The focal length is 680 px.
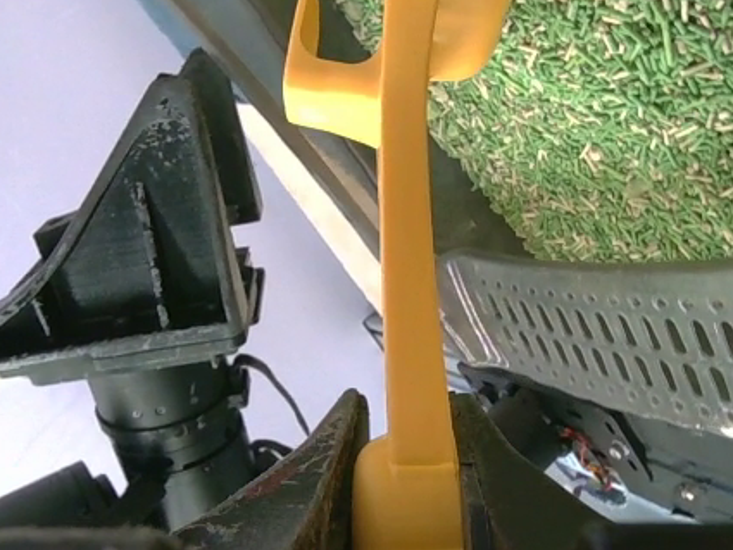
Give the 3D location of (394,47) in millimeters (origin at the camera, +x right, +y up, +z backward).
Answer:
(5, 39, -119)

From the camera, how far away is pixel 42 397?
26.04 inches

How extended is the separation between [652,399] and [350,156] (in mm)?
159

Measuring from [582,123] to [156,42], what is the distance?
22.04 inches

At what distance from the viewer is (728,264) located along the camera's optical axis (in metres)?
0.158

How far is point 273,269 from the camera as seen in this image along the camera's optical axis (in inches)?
29.27

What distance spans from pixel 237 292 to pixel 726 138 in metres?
0.159

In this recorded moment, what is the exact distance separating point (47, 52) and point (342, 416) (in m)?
0.643

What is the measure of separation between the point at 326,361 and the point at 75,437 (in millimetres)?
264

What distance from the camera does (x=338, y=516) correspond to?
9.3cm

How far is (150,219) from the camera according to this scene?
8.87 inches

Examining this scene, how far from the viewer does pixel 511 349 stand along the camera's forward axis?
0.273 meters

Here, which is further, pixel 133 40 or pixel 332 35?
pixel 133 40

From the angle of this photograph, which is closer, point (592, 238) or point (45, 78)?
point (592, 238)

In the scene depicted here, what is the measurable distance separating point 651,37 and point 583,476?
0.418 metres

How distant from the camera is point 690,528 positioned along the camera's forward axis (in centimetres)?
3.2

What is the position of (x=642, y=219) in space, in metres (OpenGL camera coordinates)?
(0.102, 0.021, -0.243)

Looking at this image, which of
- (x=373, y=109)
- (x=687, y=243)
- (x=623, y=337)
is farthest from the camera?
(x=687, y=243)

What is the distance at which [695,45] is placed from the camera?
0.531 ft

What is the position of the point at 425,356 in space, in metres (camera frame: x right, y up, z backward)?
(0.009, -0.012, -0.100)

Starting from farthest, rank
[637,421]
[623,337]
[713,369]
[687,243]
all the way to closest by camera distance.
[637,421]
[687,243]
[623,337]
[713,369]

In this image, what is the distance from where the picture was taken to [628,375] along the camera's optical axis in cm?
21.6

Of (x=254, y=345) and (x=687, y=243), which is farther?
(x=254, y=345)
